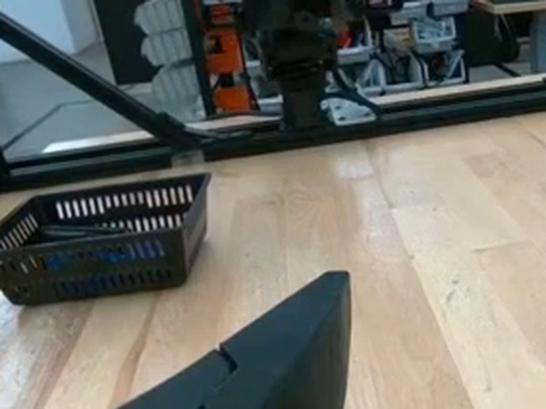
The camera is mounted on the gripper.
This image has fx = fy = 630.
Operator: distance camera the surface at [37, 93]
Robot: 446.9cm.
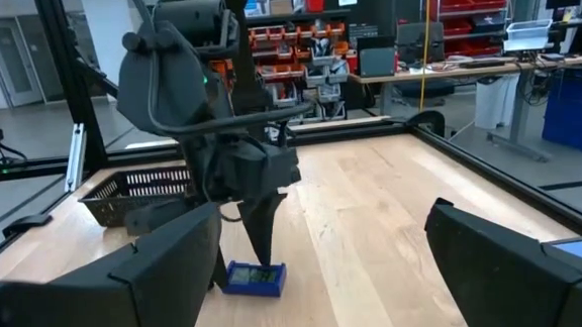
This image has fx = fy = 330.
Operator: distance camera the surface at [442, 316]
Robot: 28.7cm.
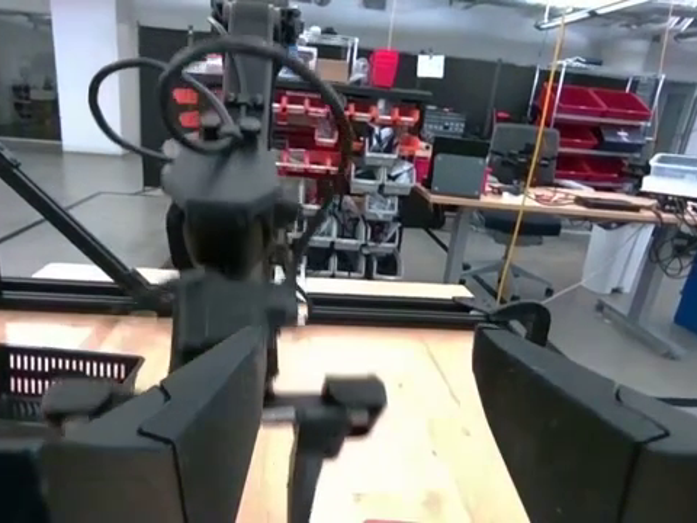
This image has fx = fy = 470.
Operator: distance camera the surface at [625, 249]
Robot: 314.9cm.
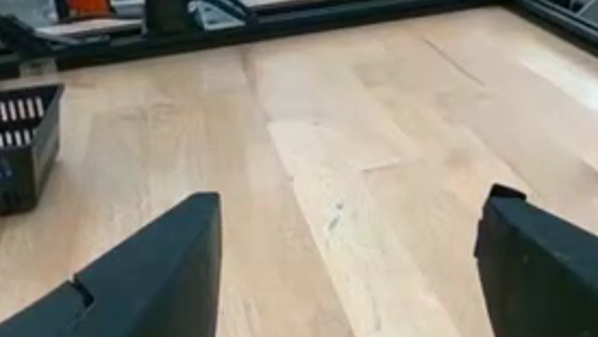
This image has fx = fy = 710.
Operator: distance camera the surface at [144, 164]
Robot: 51.2cm.
